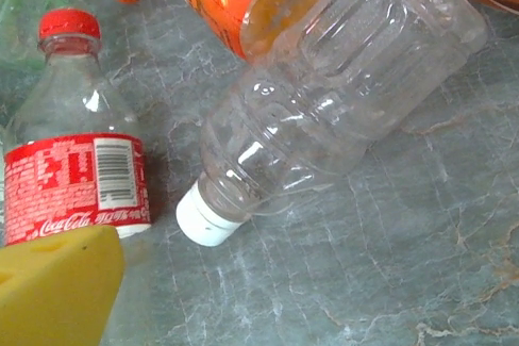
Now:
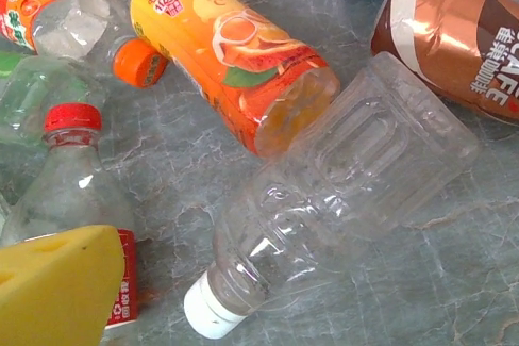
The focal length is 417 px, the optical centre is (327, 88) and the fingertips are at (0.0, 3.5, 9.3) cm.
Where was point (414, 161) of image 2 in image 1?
[412, 44]
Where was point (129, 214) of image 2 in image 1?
[131, 123]
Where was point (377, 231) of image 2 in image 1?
[373, 128]
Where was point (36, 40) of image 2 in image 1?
out of view
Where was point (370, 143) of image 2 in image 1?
[362, 26]
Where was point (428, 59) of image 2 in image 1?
out of view
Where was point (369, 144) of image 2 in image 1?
[361, 27]
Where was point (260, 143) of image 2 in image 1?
[247, 45]
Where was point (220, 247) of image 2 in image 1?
[207, 152]
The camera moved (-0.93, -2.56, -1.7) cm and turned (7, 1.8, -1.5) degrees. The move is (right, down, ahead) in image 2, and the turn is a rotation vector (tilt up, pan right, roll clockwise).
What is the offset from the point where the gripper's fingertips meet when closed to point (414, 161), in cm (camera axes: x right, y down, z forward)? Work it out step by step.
In image 1: (412, 44)
Lens distortion: small
Corrected for the turn = (412, 44) rotated by (-7, -1.8, 1.5) degrees = (398, 97)
Shift in y = 97 - 161 = -64 px
Pixels from centre = 97 - 88 = 9 px
Depth = (focal length * move down - pixels from centre * move ahead) / shift = (417 * (-2.56) - 9 * (-1.7)) / (-64) = (-1067.52 - (-15.3)) / (-64) = -1052.22 / (-64) = 16.4 cm
Right of the camera = (x - centre x) * depth / focal length = (414 - 327) * 16.4 / 417 = 3.4 cm
Down from the camera = (y - centre y) * depth / focal length = (161 - 88) * 16.4 / 417 = 2.9 cm
Offset = (right, down, depth) - fingertips = (3.4, 2.9, 16.4) - (0.0, 3.5, 9.3) = (3.4, -0.6, 7.1) cm
Would the fingertips close on that exact spot? no
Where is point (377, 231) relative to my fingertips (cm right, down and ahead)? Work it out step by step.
In image 1: (373, 128)
Lens distortion: small
Corrected for the turn = (373, 128) rotated by (-7, -1.8, 1.5) degrees = (359, 181)
Shift in y = 181 - 231 = -50 px
Pixels from centre = 181 - 88 = 93 px
Depth = (focal length * move down - pixels from centre * move ahead) / shift = (417 * (-2.56) - 93 * (-1.7)) / (-50) = (-1067.52 - (-158.1)) / (-50) = -909.42 / (-50) = 18.2 cm
Right of the camera = (x - centre x) * depth / focal length = (377 - 327) * 18.2 / 417 = 2.2 cm
Down from the camera = (y - centre y) * depth / focal length = (231 - 88) * 18.2 / 417 = 6.2 cm
Offset = (right, down, depth) - fingertips = (2.2, 6.2, 18.2) - (0.0, 3.5, 9.3) = (2.2, 2.7, 8.9) cm
Would the fingertips close on that exact spot? no
